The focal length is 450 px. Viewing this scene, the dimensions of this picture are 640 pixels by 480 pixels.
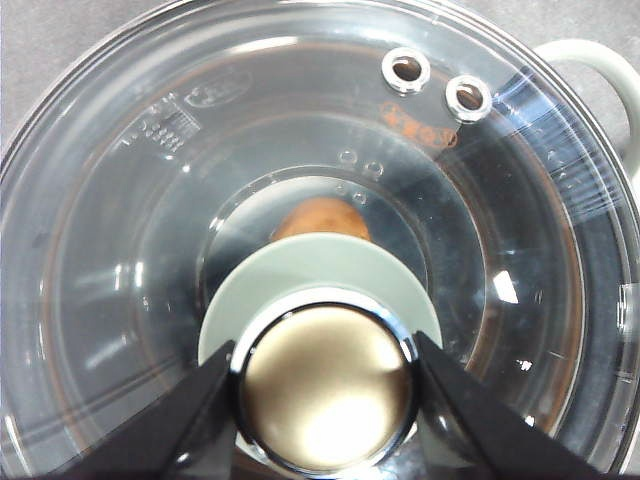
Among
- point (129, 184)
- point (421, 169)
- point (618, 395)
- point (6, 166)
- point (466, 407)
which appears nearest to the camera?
point (466, 407)

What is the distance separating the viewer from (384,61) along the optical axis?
0.534 feet

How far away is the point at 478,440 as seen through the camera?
0.232 feet

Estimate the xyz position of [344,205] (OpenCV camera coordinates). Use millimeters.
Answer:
(6, -19, 252)

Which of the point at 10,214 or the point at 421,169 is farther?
the point at 421,169

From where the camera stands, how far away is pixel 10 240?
157mm

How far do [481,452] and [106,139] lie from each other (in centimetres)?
16.3

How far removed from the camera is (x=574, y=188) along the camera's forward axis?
18.1cm

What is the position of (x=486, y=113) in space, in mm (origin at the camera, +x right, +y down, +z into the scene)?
(59, -49, 176)

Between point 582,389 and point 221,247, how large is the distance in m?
0.19

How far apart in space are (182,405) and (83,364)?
0.13 metres

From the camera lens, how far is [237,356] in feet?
0.34

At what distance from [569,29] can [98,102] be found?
296 millimetres

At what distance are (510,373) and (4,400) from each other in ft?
0.68

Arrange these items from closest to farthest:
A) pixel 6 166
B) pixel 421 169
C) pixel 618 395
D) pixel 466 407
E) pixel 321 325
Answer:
pixel 466 407
pixel 321 325
pixel 6 166
pixel 618 395
pixel 421 169

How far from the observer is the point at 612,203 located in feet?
0.57

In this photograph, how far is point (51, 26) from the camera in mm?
289

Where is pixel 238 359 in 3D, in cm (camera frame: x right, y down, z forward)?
(-2.2, 2.8, 10.5)

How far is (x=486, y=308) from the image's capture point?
25.6 cm

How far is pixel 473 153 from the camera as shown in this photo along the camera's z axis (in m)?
0.21

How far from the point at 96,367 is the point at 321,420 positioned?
13.3 centimetres

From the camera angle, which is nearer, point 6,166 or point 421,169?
point 6,166

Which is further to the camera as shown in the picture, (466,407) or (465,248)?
(465,248)
